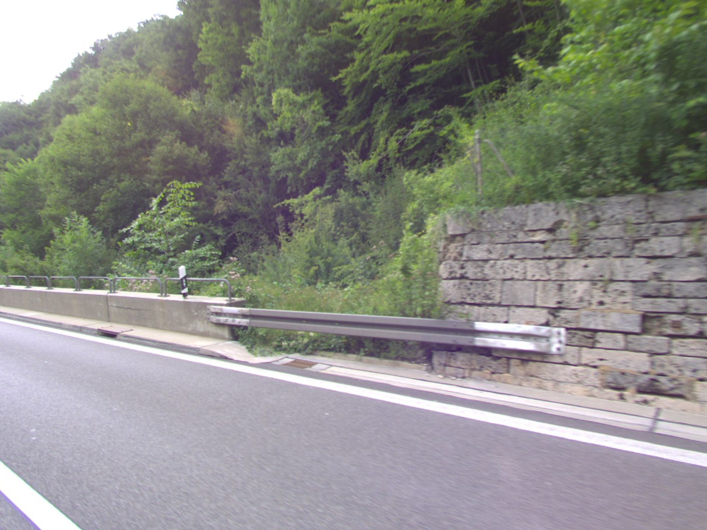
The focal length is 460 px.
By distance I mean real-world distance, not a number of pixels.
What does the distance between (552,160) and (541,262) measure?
1.55 meters

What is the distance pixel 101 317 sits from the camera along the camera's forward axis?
11733 mm

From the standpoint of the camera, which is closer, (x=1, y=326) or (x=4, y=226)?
(x=1, y=326)

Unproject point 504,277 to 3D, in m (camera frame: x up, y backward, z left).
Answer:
(-0.16, -6.17, -1.95)

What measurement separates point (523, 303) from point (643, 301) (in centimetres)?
123

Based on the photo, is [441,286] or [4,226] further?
[4,226]

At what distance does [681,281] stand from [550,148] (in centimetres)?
234

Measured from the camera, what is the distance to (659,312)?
508 cm

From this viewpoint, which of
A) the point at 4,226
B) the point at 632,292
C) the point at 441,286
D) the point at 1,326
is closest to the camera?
the point at 632,292

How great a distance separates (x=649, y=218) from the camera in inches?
211

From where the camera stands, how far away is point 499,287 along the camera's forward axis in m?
6.17

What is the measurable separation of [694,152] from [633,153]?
62 cm

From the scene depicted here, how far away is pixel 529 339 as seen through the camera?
225 inches

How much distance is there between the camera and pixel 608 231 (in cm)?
558

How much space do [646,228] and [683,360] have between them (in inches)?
55.1

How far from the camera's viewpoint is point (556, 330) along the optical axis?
5601mm

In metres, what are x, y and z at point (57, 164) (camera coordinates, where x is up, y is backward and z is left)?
(5.76, -26.14, 17.37)

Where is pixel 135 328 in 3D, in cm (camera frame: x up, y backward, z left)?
(-142, -1037, 502)

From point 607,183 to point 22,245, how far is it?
1602 inches

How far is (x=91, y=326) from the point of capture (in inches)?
429

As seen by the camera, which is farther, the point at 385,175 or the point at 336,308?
the point at 385,175

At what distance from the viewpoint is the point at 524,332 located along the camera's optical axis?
571cm

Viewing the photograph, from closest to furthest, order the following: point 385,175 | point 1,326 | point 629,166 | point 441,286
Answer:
1. point 629,166
2. point 441,286
3. point 1,326
4. point 385,175
